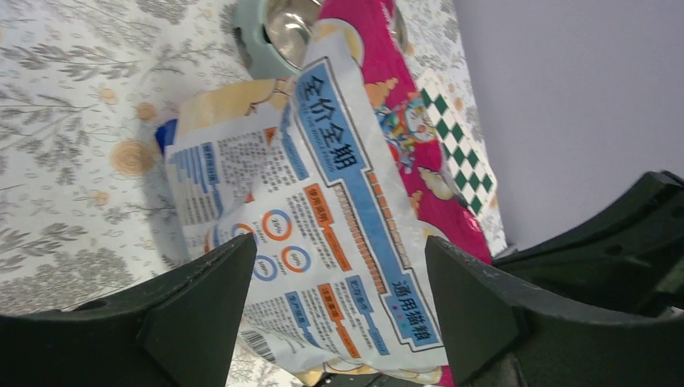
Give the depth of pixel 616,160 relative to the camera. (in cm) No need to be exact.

Around 67 centimetres.

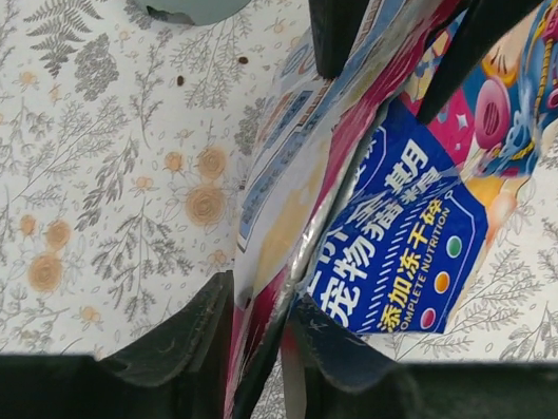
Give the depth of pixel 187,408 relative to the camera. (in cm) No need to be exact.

Around 6 centimetres.

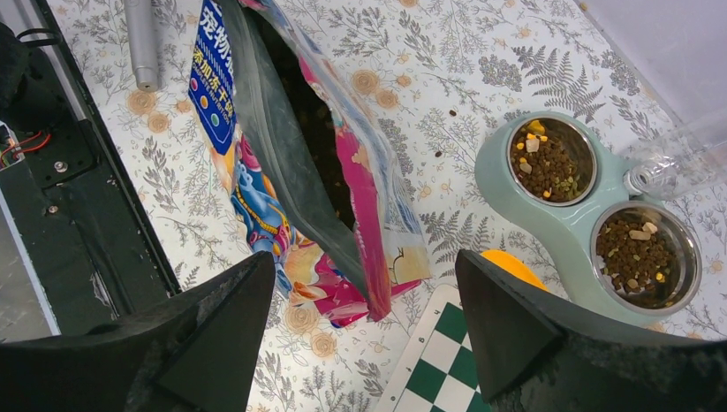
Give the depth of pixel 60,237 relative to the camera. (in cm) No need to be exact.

Around 46 centimetres.

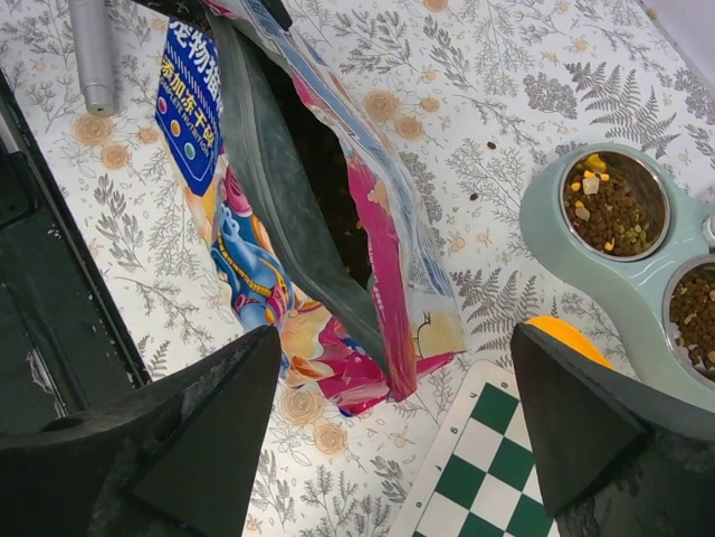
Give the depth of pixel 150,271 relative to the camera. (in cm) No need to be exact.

Around 49 centimetres.

